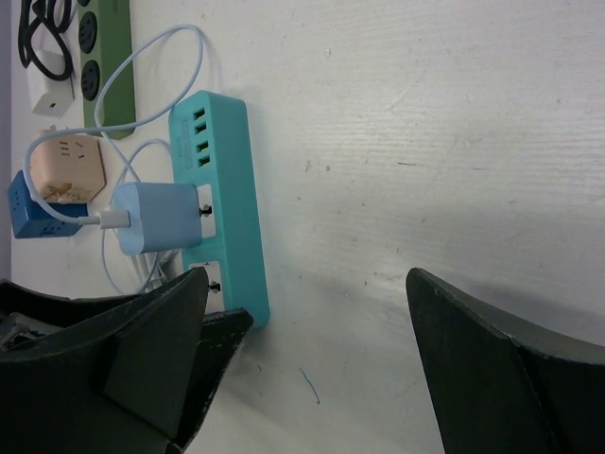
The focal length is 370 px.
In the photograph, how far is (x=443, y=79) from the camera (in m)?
0.17

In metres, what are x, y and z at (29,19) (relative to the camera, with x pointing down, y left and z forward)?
(-0.310, 0.407, 0.535)

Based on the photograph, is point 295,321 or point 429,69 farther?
point 295,321

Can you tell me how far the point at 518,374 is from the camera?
2.75 inches

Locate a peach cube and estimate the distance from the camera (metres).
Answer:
[64, 162], 0.363 metres

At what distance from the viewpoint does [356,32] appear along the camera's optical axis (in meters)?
0.20

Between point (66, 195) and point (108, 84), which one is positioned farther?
point (66, 195)

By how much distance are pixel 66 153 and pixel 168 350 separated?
345mm

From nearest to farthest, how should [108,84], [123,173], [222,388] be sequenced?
[222,388], [108,84], [123,173]

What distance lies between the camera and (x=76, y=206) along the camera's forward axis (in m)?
0.41

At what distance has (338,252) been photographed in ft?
0.69

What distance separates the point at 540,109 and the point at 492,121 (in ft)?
0.06

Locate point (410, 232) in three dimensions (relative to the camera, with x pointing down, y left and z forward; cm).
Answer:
(0.0, -5.0, 18.5)

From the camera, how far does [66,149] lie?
369 mm

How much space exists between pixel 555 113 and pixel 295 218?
14.2cm

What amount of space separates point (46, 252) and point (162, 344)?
0.53 metres

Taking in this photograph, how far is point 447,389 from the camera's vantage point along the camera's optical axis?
107mm

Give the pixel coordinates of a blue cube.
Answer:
(27, 203)

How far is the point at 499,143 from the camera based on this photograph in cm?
15.8
